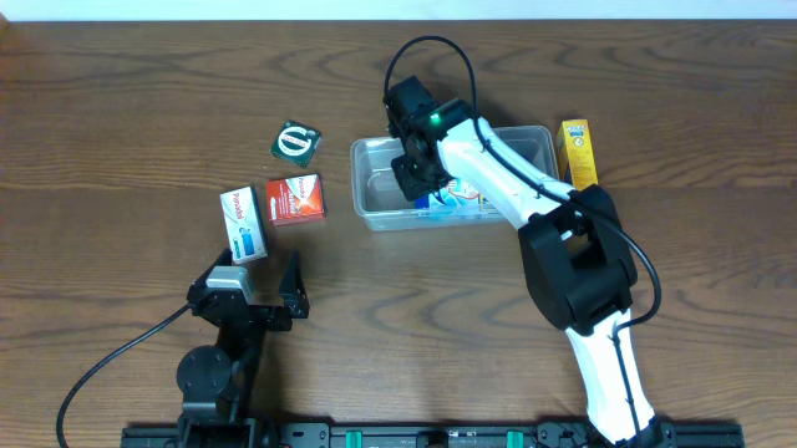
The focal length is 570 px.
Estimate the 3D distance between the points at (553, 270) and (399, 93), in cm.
33.8
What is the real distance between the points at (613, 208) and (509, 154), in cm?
12.7
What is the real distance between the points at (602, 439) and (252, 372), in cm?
43.2
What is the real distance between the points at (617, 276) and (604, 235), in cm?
4.7
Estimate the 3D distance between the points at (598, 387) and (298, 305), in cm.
36.4
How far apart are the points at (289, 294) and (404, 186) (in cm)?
25.8
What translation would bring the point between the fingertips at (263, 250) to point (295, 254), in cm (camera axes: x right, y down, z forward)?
4.7, 0.4, -1.9
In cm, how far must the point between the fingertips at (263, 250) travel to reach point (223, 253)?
5.1
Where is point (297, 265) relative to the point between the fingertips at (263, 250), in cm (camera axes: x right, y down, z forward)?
4.9, 1.8, -2.2
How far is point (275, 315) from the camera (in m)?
0.68
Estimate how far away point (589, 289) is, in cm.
55.3
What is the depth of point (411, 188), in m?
0.85
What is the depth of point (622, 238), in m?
0.55
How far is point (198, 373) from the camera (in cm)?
59.2
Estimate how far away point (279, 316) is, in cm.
69.0
